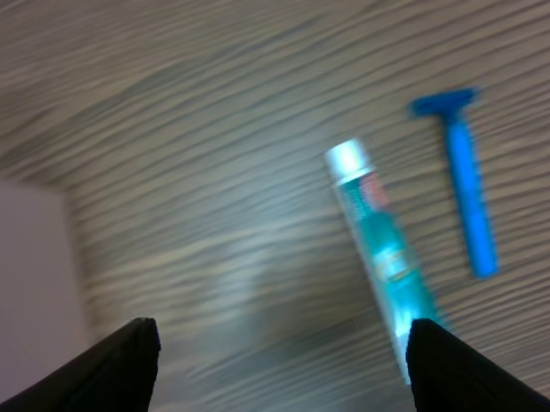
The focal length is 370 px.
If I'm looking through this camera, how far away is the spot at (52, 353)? 0.194 metres.
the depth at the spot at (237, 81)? 0.247 metres.
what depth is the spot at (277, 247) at 0.234 metres.
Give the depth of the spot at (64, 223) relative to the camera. 0.238 metres.
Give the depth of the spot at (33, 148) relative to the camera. 0.251 metres.
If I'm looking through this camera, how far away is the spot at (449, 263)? 0.227 metres.
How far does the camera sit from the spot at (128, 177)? 0.245 metres.
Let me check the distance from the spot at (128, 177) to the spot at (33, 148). 0.071 metres.
